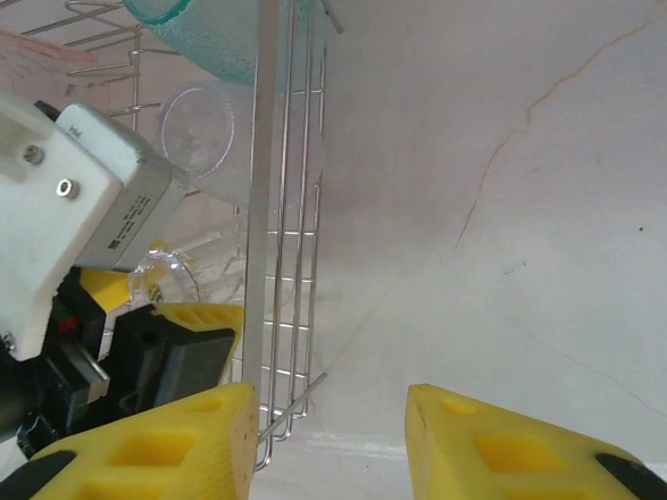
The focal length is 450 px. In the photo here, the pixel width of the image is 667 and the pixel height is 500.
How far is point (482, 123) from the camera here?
0.840 ft

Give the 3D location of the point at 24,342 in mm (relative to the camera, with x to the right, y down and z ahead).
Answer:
(-96, 29, 136)

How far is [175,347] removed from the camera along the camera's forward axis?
0.531 feet

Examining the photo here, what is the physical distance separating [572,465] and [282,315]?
27.0 cm

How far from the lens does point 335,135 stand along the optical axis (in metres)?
0.299

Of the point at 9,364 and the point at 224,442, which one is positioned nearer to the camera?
the point at 224,442

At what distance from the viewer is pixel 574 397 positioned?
23.7 centimetres

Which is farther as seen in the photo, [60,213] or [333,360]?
[333,360]

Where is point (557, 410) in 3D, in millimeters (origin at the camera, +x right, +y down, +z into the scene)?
(120, 86, 241)

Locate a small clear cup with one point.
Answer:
(196, 131)

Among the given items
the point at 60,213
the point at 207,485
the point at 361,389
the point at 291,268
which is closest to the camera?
the point at 207,485

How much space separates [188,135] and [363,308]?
0.150 meters

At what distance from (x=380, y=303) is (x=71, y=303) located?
18.1cm

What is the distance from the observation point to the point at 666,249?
0.714 ft

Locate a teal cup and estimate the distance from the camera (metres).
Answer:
[190, 17], 0.201 metres

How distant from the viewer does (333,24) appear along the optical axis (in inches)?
11.69

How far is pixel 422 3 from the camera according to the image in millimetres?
270

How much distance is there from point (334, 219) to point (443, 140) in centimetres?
8.6

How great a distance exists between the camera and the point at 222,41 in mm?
218
